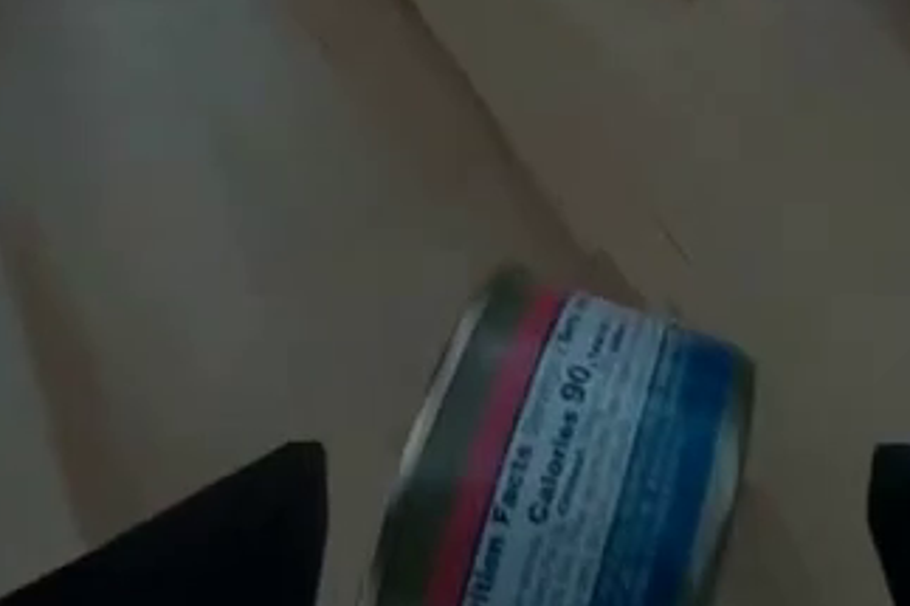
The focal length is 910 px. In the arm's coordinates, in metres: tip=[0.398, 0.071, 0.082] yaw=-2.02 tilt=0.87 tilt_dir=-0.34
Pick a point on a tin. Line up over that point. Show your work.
Tin: pixel (547, 539)
Spot straight below the gripper: (610, 502)
Gap right in the picture ≈ -0.009 m
Gap up in the picture ≈ -0.004 m
Picture right, in the arm's axes = (cos(yaw), sin(yaw)) = (cos(-2.02), sin(-2.02)) = (-0.434, -0.901)
Picture up, in the arm's axes = (-sin(yaw), cos(yaw)) = (0.901, -0.434)
Move = gap right × picture right + gap up × picture up = -0.009 × (-0.434, -0.901) + (-0.004) × (0.901, -0.434) = (0.000, 0.010) m
Target = tip + move = (0.398, 0.071) + (0.000, 0.010) = (0.398, 0.081) m
Length of the move = √(0.000² + 0.010²) = 0.010 m
Lined up before the move (within 0.02 m)? 0.010 < 0.02, so yes
